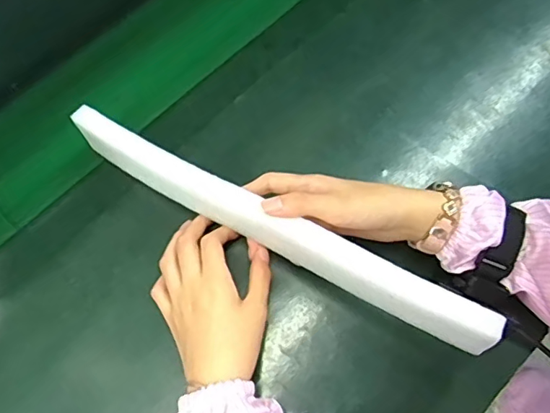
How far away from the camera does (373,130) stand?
0.495 metres

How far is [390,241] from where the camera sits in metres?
0.431

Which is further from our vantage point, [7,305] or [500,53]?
[500,53]

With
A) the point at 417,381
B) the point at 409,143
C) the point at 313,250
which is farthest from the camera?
the point at 409,143

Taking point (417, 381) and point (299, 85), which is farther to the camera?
point (299, 85)

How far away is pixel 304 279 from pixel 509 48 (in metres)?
0.326

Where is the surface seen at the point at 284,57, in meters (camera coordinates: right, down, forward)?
(0.009, -0.153, 0.523)

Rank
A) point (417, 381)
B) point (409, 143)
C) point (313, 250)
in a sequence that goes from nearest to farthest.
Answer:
point (313, 250), point (417, 381), point (409, 143)

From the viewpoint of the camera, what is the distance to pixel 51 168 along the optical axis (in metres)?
0.490

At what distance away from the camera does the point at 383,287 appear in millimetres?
360

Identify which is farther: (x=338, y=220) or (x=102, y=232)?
(x=102, y=232)

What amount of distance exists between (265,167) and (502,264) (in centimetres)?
22.1

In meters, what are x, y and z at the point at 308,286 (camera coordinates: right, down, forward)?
(0.029, 0.069, 0.442)

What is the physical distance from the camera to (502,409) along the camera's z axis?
52.3cm

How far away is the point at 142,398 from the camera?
1.352ft

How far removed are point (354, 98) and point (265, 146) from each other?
0.100 metres

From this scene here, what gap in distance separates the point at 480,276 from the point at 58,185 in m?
0.384

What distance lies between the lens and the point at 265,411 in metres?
0.355

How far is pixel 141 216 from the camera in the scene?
0.461m

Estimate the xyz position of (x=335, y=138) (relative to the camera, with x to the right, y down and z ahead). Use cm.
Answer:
(5.9, -6.5, 49.2)

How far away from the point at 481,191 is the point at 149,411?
318 mm

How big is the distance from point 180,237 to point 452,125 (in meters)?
0.282

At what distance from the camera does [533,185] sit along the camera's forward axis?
19.13 inches
